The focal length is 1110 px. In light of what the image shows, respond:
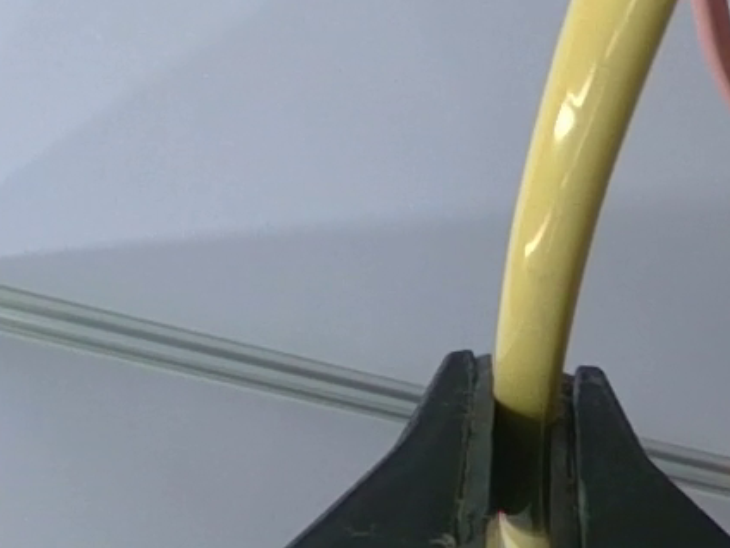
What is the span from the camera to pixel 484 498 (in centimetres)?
9.4

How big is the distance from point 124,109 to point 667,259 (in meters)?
0.43

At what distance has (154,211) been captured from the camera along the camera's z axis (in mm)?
959

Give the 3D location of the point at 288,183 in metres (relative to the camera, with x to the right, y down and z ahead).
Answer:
(-0.056, -0.071, 0.891)

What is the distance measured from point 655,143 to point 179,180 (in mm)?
381

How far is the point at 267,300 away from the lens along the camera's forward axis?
1043mm

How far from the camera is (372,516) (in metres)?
0.09

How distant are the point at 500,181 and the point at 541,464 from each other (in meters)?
0.75

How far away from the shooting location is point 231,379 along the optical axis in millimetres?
1114

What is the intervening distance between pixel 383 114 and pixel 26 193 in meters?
0.34

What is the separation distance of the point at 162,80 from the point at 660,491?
768 millimetres

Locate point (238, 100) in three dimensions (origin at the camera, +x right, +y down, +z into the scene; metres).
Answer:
(-0.087, -0.126, 0.826)

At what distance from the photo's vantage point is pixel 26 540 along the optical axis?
40.21 inches

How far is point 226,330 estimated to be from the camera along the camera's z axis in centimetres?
109.9

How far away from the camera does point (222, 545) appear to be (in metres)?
1.04

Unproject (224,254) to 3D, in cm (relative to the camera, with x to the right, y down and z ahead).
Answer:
(-11.6, -1.8, 99.3)

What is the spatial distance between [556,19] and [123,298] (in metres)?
0.55

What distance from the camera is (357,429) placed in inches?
43.87
